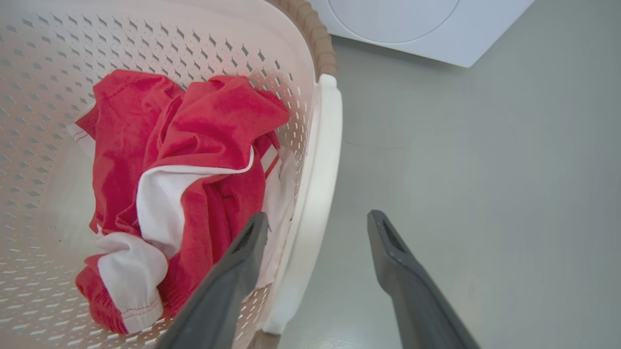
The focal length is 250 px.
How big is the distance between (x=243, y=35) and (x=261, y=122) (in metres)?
0.062

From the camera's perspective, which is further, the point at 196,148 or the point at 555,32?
the point at 555,32

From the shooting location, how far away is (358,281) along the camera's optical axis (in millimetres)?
247

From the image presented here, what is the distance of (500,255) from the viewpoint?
250 millimetres

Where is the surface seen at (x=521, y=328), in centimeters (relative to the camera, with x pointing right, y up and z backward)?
(21.4, -15.6, -22.9)

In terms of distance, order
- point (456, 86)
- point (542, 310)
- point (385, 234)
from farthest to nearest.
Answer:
1. point (456, 86)
2. point (542, 310)
3. point (385, 234)

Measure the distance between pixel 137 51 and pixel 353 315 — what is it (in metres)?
0.320

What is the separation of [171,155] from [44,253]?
0.192 m

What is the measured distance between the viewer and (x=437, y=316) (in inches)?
2.30

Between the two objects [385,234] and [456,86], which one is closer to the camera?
[385,234]

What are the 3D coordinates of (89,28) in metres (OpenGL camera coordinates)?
(-0.183, 0.121, -0.210)

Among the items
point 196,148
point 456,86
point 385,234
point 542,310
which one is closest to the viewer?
point 385,234

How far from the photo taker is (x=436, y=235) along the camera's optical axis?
25.8 centimetres

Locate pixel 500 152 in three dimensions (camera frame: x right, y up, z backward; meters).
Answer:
(0.217, 0.025, -0.280)

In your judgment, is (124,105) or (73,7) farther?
(124,105)

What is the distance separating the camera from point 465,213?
0.264m

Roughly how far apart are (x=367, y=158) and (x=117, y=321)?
257 mm

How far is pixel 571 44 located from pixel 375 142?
0.290 meters

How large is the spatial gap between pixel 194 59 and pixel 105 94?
0.374ft

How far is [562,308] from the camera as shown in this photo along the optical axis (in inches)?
9.15

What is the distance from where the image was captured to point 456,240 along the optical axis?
0.257m

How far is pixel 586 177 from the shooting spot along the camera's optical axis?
0.880 feet

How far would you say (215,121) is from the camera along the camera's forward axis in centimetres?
18.1
